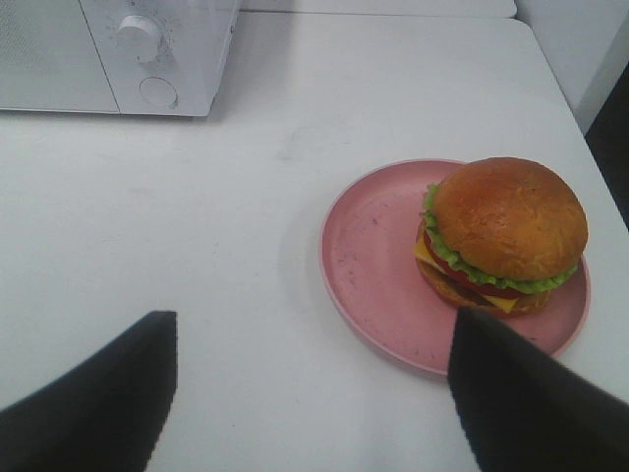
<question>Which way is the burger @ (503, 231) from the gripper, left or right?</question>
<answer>Right</answer>
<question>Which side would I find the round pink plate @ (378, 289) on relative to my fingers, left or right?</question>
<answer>Right</answer>
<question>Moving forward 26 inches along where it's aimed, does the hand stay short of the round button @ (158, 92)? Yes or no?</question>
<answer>No</answer>
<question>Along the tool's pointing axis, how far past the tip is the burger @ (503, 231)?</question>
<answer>7.8 inches</answer>
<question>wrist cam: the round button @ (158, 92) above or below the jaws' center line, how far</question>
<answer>0.5 inches up</answer>
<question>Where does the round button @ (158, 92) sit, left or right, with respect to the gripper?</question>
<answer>Left</answer>
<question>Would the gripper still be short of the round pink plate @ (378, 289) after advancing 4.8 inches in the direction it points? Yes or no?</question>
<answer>Yes</answer>
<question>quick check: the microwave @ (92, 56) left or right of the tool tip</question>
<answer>Left</answer>
